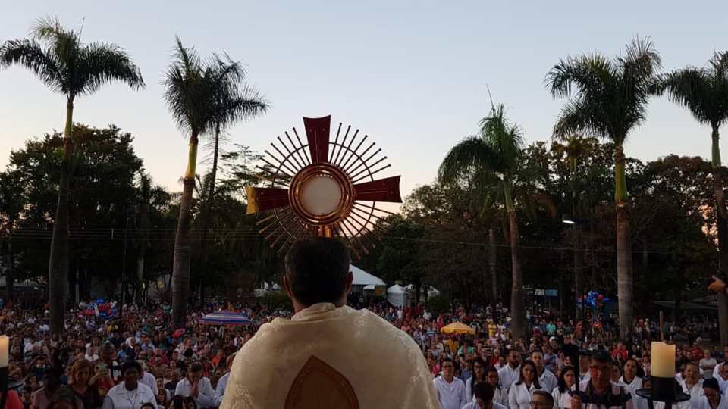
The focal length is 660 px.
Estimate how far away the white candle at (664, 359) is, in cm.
374.0
